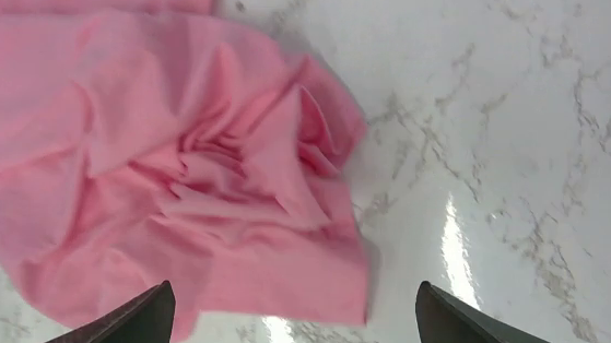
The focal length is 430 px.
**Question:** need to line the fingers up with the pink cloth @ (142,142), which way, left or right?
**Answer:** Left, I think.

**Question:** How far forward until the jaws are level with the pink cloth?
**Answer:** 142 millimeters or so.

